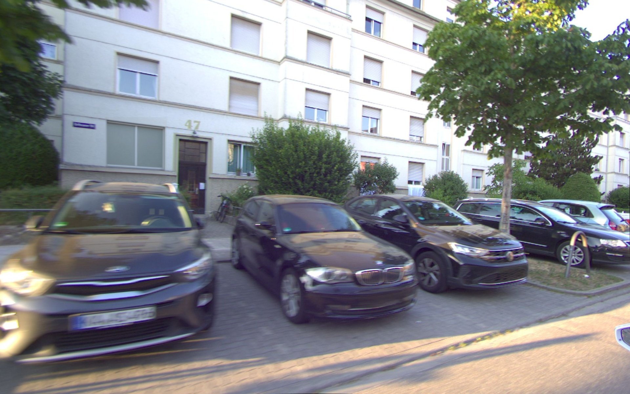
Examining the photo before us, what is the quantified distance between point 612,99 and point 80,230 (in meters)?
8.67

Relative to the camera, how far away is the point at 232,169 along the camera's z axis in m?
16.5

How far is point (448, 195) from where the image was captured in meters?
18.2

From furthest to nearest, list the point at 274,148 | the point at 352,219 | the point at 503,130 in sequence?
the point at 274,148, the point at 503,130, the point at 352,219

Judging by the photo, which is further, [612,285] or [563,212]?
[563,212]

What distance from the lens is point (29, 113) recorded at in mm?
10181

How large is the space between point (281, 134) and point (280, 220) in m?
8.95

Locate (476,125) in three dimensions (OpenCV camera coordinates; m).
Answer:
(3.92, -1.75, 7.97)

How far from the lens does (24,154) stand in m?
14.1

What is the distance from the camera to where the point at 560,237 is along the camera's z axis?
7.98 m

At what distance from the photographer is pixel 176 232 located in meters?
3.41

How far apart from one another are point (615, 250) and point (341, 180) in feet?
31.0

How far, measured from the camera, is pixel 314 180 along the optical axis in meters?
13.2

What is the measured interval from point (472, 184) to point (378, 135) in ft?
35.3

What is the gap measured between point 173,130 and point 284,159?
227 inches

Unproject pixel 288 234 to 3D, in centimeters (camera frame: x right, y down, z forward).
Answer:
(-39, 46, 440)

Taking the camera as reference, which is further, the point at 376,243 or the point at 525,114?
the point at 525,114

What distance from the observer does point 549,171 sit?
2751 centimetres

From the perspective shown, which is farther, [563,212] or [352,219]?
[563,212]

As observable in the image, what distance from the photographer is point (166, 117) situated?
575 inches

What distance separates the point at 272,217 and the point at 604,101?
21.7 feet

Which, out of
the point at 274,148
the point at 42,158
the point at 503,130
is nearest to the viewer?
the point at 503,130

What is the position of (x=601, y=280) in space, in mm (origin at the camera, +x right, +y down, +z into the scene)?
(5269, 1444, 5997)
